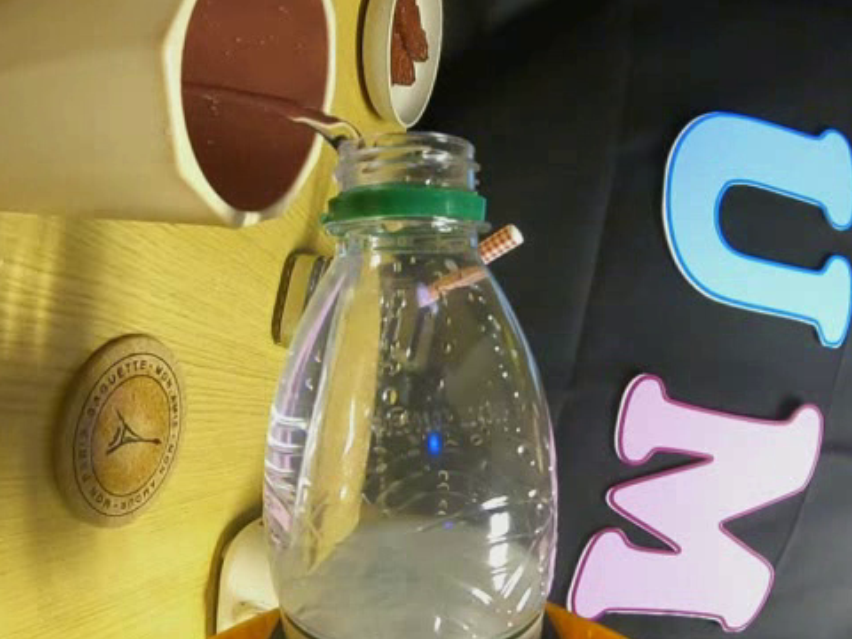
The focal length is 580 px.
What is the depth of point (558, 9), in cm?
66.9
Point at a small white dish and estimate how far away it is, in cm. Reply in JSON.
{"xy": [386, 87], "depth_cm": 44.7}
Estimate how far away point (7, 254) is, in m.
0.16
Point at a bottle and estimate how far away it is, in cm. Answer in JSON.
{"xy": [410, 448], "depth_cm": 9.7}
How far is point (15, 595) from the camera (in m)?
0.17
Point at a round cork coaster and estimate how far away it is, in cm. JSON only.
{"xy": [126, 398], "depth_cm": 23.6}
